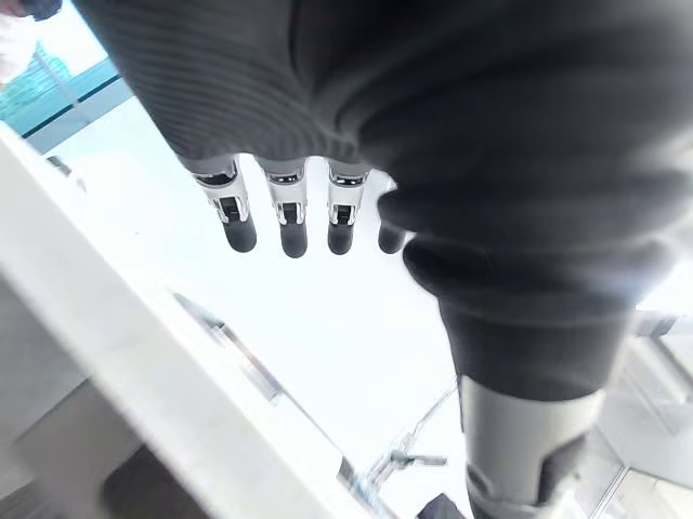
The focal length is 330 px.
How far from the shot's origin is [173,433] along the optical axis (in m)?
0.10

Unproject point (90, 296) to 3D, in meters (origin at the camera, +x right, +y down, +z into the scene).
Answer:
(-0.083, 0.010, 0.103)

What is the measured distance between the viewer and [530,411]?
68mm

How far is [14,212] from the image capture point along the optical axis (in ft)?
0.34

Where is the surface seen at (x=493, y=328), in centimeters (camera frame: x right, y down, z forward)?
(2.8, 1.2, 6.5)

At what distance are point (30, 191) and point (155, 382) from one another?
7.4cm

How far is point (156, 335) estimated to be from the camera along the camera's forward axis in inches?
4.15

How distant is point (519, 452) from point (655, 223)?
5.6 cm

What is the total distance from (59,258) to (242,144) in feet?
0.23

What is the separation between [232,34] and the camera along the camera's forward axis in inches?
2.38

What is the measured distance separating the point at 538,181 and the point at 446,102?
19 millimetres

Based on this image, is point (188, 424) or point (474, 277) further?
point (188, 424)

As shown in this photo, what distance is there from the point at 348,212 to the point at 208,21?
0.13m

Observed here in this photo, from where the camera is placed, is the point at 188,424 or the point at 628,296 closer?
the point at 628,296

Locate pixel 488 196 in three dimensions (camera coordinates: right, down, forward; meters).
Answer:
(0.022, -0.012, 0.054)

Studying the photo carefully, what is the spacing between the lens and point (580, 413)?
0.07m

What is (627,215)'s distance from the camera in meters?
0.05

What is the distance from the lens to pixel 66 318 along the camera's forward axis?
0.10 m

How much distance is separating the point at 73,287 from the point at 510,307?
0.12 m

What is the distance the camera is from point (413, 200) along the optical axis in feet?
0.21
